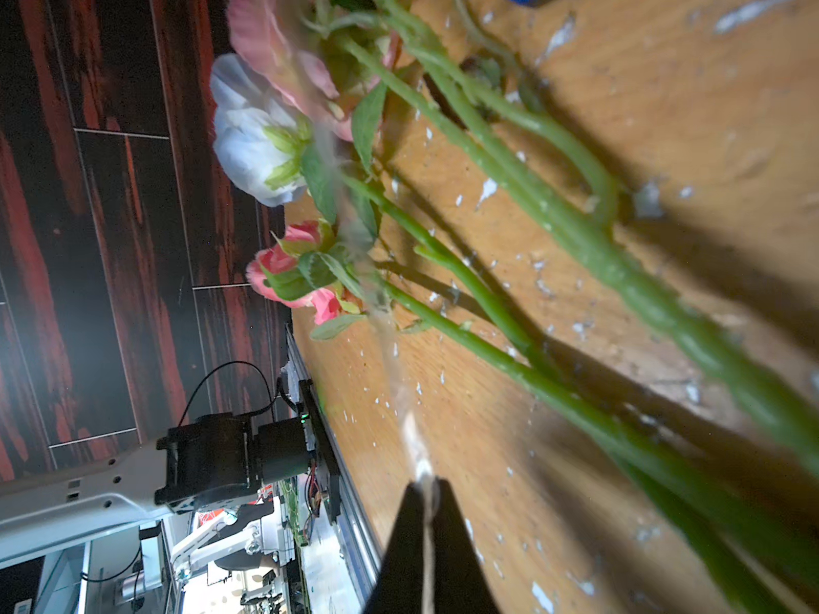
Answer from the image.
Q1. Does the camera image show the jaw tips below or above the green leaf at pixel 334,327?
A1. In the camera image, the jaw tips are below the green leaf at pixel 334,327.

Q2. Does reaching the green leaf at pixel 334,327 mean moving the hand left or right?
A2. Left, judging by the image.

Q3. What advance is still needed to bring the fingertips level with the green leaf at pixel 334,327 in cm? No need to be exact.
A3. Roughly 11cm.

